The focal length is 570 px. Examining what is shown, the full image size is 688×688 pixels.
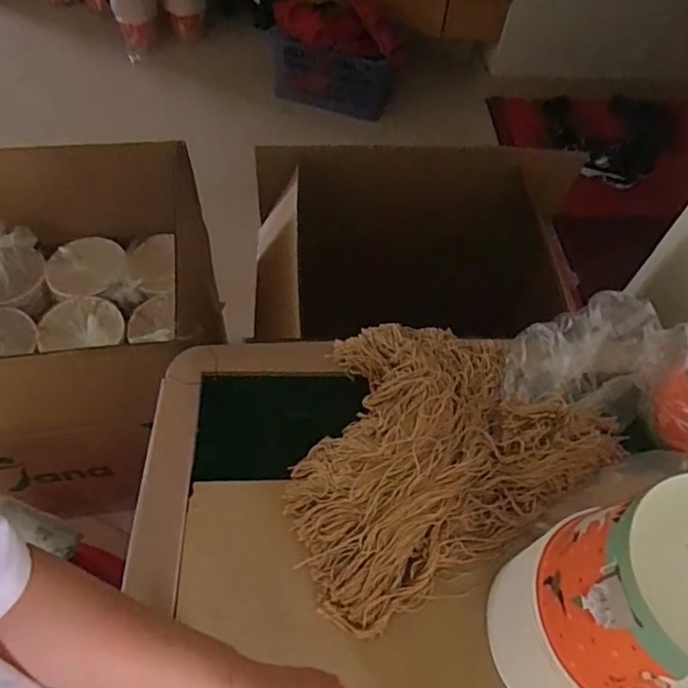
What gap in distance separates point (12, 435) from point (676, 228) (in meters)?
1.336

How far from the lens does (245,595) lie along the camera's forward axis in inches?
23.60

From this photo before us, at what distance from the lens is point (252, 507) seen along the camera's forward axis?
2.102 feet

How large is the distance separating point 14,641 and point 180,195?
984 millimetres

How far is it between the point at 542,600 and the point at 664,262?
39.36 inches

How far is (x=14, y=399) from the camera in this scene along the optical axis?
3.062 feet

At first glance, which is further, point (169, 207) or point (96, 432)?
point (169, 207)

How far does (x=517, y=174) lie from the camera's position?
1110mm

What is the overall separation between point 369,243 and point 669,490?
958 mm

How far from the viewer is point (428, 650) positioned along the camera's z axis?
0.575 meters

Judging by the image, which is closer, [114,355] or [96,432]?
[114,355]

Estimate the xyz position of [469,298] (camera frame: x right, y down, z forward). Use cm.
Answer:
(28.8, -10.3, 132.3)

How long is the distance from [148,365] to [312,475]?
37.4cm

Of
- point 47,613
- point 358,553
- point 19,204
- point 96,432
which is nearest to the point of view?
point 47,613

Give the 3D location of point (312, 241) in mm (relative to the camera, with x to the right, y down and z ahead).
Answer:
(-70, -228, 1279)

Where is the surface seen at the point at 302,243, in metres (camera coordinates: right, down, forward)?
(-0.092, -0.225, 1.282)

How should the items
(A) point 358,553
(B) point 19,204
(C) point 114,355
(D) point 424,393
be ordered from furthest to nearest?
1. (B) point 19,204
2. (C) point 114,355
3. (D) point 424,393
4. (A) point 358,553

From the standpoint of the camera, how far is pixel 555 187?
1.156 metres

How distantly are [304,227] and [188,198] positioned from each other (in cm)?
25.1

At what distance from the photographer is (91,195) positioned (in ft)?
3.902

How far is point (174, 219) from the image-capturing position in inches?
49.09

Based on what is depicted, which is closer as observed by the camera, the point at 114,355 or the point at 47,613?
the point at 47,613

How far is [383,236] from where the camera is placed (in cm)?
126.3
